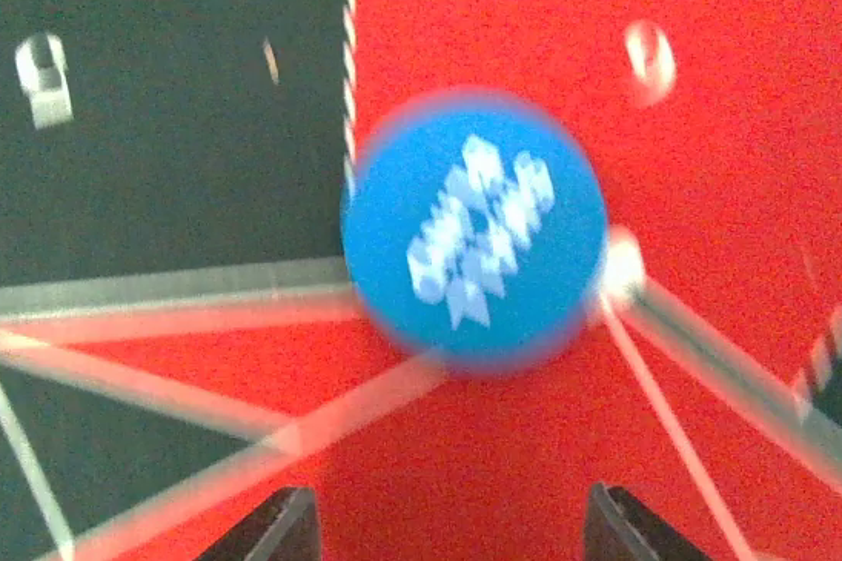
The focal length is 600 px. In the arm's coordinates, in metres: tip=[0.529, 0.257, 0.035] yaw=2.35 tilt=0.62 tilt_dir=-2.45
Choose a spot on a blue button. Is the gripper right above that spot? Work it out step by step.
Blue button: at (477, 217)
Spot straight below the gripper: (447, 512)
Error right in the picture ≈ 0.005 m
Error up in the picture ≈ 0.053 m
Picture right, in the arm's axes = (cos(yaw), sin(yaw)) = (cos(2.35), sin(2.35)) = (-0.703, 0.711)
Picture up, in the arm's axes = (-sin(yaw), cos(yaw)) = (-0.711, -0.703)
Move = error right × picture right + error up × picture up = 0.005 × (-0.703, 0.711) + 0.053 × (-0.711, -0.703) = (-0.041, -0.034) m
New position = tip + move = (0.529, 0.257) + (-0.041, -0.034) = (0.488, 0.223) m
Distance to move = √((-0.041)² + (-0.034)²) = 0.053 m
Lined up (within 0.02 m)? 0.053 ≥ 0.02, so no
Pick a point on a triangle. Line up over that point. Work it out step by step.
Triangle: at (2, 532)
Spot straight below the gripper: (447, 512)
Error right in the picture ≈ -0.076 m
Error up in the picture ≈ -0.003 m
Picture right, in the arm's axes = (cos(yaw), sin(yaw)) = (cos(2.35), sin(2.35)) = (-0.703, 0.711)
Picture up, in the arm's axes = (-sin(yaw), cos(yaw)) = (-0.711, -0.703)
Move = error right × picture right + error up × picture up = -0.076 × (-0.703, 0.711) + (-0.003) × (-0.711, -0.703) = (0.056, -0.052) m
New position = tip + move = (0.529, 0.257) + (0.056, -0.052) = (0.585, 0.205) m
Distance to move = √(0.056² + (-0.052)²) = 0.076 m
Lined up already (within 0.02 m)? 0.076 ≥ 0.02, so no
